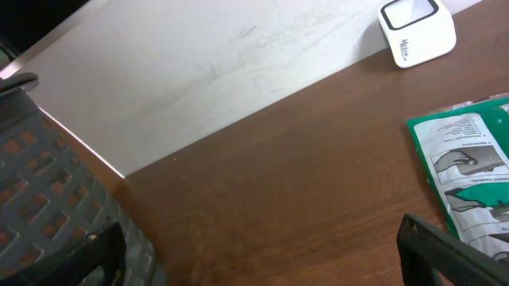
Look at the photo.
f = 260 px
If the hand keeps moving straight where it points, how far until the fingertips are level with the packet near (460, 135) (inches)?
roughly 6.7 in

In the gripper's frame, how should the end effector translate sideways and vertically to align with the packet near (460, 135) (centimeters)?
21.2 cm to the right, 3.7 cm down

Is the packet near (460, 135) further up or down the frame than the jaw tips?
up

